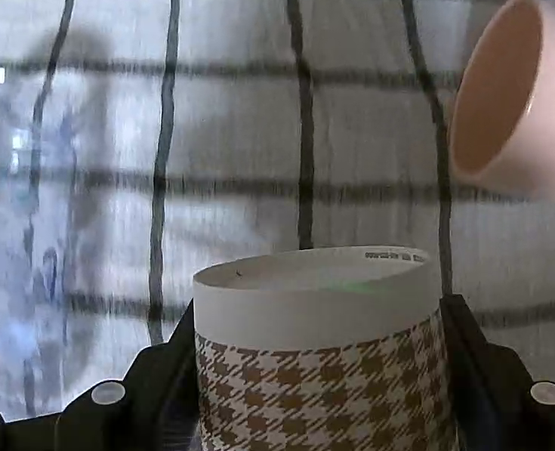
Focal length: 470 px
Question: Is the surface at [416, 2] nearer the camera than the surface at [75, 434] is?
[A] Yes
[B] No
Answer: [B]

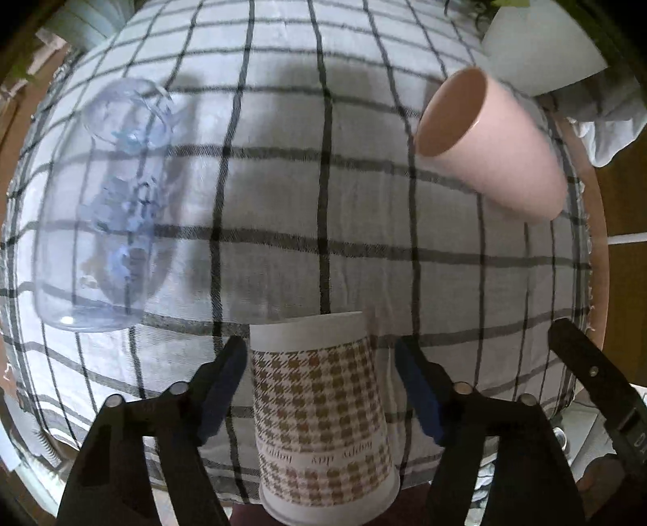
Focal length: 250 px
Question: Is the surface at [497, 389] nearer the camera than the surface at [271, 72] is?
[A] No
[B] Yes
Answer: [A]

